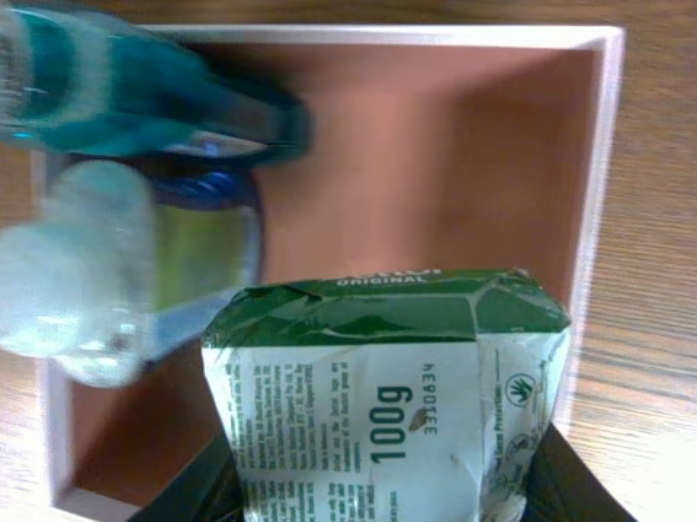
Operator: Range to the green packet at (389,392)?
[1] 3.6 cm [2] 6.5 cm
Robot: [2]
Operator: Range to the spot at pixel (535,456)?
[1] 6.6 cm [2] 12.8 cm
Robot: [1]
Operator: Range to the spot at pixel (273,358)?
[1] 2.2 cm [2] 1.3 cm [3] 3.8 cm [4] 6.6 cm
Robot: [4]
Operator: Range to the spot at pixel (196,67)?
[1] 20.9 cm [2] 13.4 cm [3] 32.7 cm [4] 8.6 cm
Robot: [2]
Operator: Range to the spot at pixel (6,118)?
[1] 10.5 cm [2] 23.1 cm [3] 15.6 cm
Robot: [1]
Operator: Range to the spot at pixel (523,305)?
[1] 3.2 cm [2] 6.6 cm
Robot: [2]
